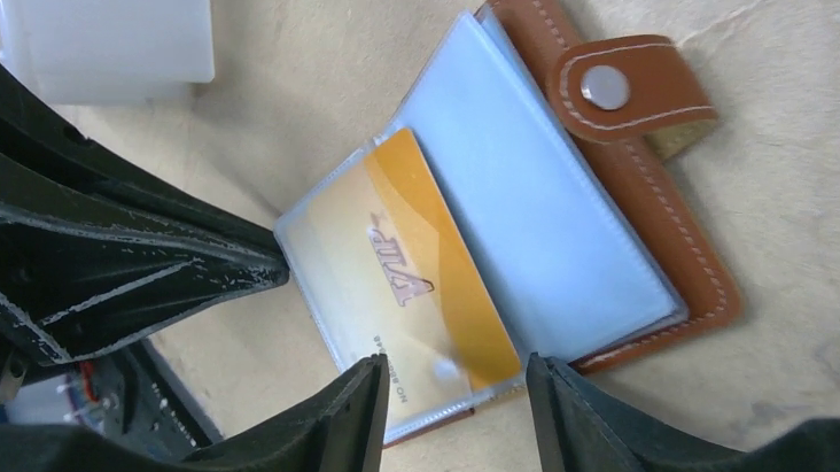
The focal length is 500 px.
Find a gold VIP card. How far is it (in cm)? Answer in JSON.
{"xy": [391, 285], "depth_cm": 16.6}
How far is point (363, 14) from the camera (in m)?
0.178
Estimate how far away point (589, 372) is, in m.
0.144
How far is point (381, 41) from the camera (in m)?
0.176
